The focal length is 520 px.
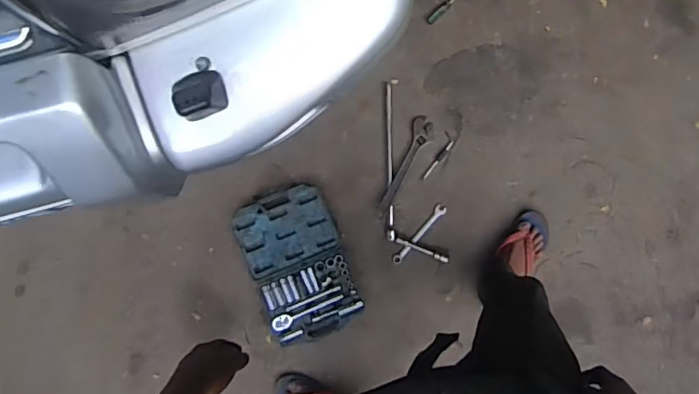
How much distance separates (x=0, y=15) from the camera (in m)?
0.573

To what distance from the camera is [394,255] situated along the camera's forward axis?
1339 millimetres

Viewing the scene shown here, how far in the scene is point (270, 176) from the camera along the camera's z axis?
1.373m

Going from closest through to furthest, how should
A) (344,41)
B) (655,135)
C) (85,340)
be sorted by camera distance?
(344,41), (655,135), (85,340)

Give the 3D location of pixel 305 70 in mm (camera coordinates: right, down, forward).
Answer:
(-61, -187, 783)

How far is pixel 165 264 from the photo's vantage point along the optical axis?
1404 mm

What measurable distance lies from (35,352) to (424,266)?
0.951m

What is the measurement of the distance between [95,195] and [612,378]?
2.281 feet

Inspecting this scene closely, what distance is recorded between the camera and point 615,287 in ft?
4.303

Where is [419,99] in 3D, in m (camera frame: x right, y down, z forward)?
(0.185, -0.257, 1.349)

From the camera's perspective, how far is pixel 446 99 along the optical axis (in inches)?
52.96

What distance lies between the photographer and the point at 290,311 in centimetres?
135.6

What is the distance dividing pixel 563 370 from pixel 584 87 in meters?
0.906

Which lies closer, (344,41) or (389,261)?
(344,41)

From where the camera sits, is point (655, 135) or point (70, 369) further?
point (70, 369)

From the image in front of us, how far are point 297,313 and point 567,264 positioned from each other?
69.6cm

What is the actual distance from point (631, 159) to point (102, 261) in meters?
1.366

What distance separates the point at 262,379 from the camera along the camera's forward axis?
1.360 meters

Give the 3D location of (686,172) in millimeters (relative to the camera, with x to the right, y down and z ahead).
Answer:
(907, -61, 1281)

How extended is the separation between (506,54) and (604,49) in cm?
27.5

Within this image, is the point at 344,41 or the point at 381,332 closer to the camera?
the point at 344,41

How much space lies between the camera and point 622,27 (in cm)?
129.6

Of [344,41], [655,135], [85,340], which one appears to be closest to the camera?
[344,41]
